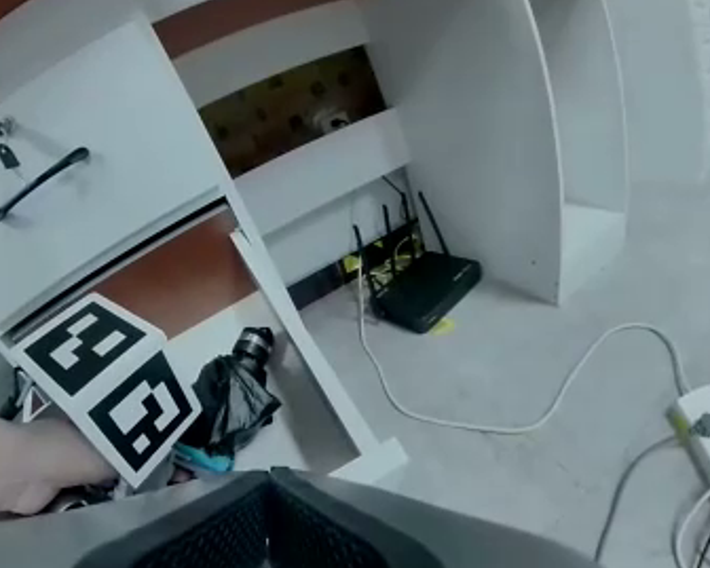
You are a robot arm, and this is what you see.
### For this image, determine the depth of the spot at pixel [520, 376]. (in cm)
55.0 cm

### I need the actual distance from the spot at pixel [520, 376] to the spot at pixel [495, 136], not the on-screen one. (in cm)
43.5 cm

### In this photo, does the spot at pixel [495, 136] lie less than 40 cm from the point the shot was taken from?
no

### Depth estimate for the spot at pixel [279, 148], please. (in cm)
82.3 cm

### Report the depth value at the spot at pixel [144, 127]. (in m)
0.226 m

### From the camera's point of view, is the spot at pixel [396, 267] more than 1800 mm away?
no

